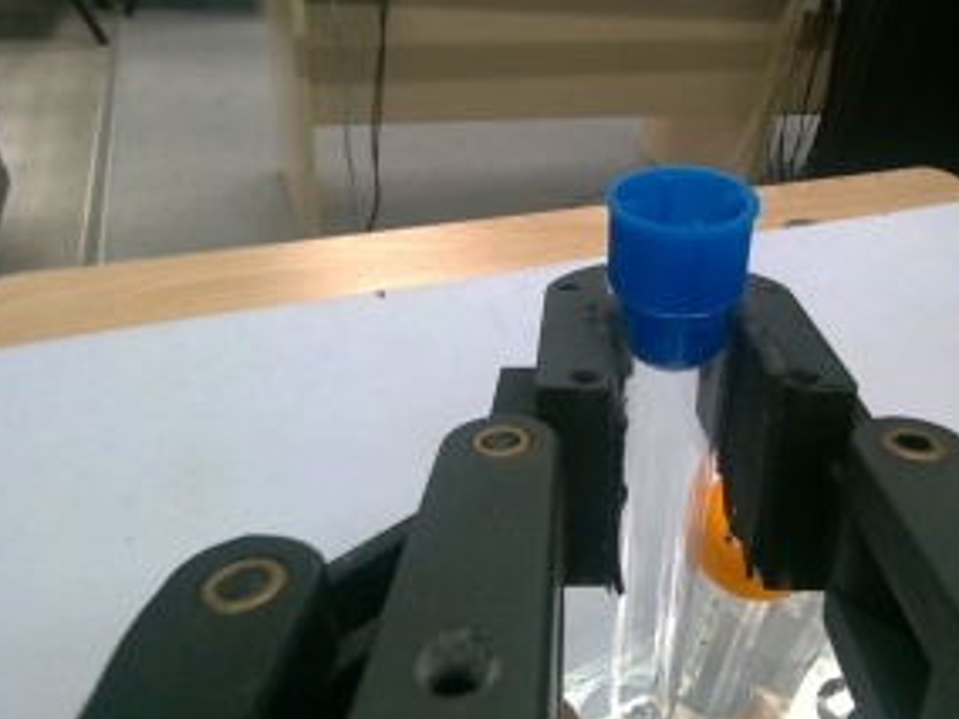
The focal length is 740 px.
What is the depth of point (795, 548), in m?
0.085
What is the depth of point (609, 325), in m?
0.097
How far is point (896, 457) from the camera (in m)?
0.071
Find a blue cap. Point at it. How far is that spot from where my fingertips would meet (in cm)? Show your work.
Where the fingertips would meet: pixel (652, 333), depth ~ 11.2 cm
Blue cap: pixel (683, 254), depth ~ 9.1 cm
Ahead = object depth - fingertip depth = 9.1 - 11.2 = -2.1 cm
Right of the fingertips ~ 0.2 cm
Down from the fingertips ~ -1.0 cm
Straight-line distance = sqrt(ahead**2 + right**2 + down**2) = sqrt((-2.1)**2 + 0.2**2 + (-1.0)**2) = 2.3 cm
